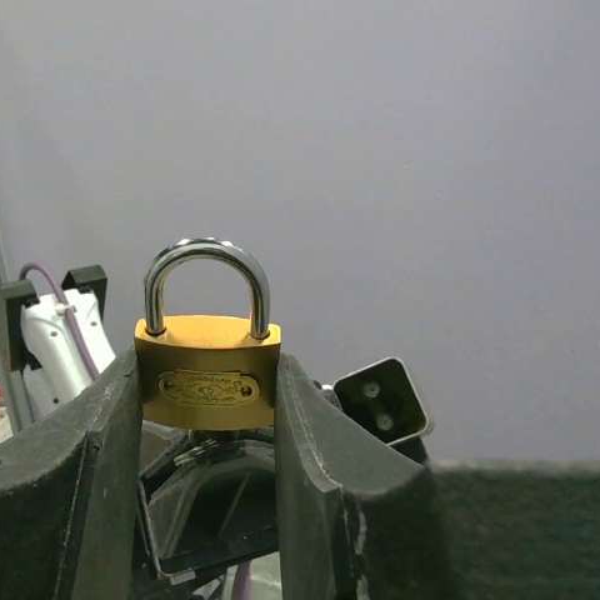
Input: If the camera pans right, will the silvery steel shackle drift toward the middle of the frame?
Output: no
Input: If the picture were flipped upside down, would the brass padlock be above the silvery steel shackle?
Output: yes
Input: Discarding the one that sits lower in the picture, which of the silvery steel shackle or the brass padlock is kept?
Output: the silvery steel shackle
